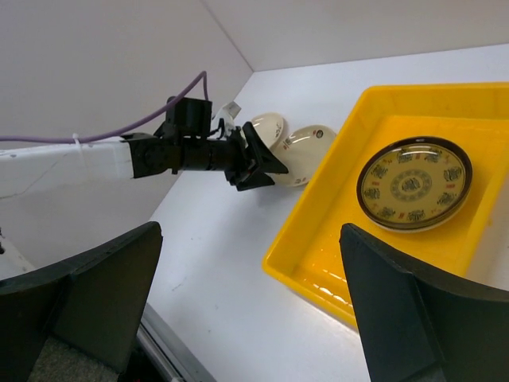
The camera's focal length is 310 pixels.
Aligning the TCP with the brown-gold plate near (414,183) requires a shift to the right.
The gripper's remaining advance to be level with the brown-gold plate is 209mm.
